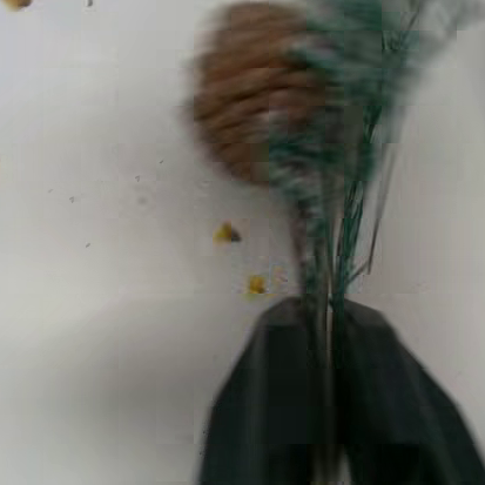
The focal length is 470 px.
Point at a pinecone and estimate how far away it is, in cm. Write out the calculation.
Position in the image: (249, 78)
Endpoints: (208, 146), (302, 17)
Size in pixels = sqrt((302 - 208)^2 + (146 - 17)^2) = 160 px
True size: about 3.4 cm
Distance from the camera = focal length * true size / size in pixels = 470 * 3.4 / 160 = 10.0 cm
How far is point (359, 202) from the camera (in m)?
0.101
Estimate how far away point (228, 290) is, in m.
0.118
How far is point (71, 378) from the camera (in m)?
0.108
